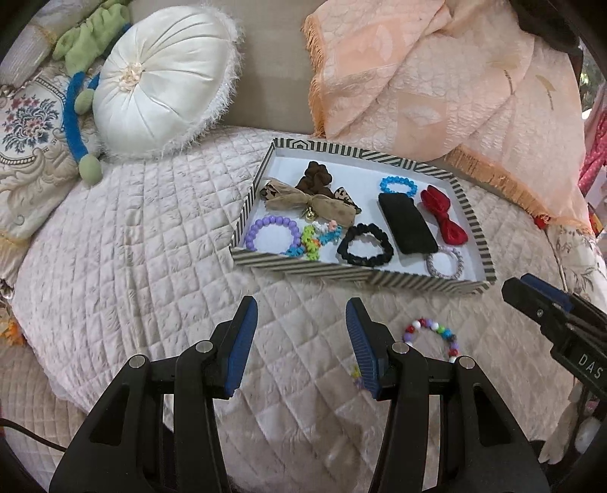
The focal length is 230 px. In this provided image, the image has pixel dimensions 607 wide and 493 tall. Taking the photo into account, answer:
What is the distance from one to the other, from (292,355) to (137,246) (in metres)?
0.239

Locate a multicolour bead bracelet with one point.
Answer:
[433, 334]

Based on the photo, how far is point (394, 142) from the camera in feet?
1.288

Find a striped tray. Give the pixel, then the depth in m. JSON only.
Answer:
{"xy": [265, 261], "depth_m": 0.238}

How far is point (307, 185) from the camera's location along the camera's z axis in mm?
312

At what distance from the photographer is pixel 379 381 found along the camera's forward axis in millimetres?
66

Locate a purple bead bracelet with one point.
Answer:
[270,230]

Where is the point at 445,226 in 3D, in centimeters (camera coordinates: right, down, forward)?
(20.8, -3.1, 29.0)

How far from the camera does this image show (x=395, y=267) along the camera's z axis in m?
0.264

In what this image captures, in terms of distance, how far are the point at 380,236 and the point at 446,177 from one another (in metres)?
0.220

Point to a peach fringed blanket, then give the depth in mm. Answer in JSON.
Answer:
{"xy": [436, 76], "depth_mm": 288}

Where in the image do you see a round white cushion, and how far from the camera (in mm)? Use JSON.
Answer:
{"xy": [163, 79], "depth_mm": 284}

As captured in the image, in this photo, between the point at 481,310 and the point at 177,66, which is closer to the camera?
the point at 481,310

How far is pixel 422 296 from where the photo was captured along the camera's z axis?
0.810 ft

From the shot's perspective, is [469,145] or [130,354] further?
[469,145]

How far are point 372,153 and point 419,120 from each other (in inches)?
5.16

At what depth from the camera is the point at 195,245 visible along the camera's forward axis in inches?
10.56

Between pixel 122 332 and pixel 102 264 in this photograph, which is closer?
pixel 122 332

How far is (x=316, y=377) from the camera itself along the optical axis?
18.9cm

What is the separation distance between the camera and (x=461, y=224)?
0.313 meters

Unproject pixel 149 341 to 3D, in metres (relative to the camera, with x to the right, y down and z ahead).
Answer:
(-0.156, 0.096, 0.190)

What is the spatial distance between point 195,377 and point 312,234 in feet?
0.759
